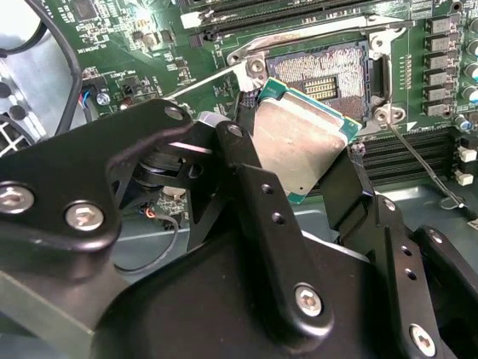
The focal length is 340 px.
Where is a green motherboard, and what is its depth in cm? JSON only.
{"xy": [111, 31], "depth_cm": 18.9}
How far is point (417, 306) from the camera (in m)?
0.075
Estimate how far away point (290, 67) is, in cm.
19.8
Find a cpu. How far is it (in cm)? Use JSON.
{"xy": [298, 140], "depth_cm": 14.6}
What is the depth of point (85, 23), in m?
0.186
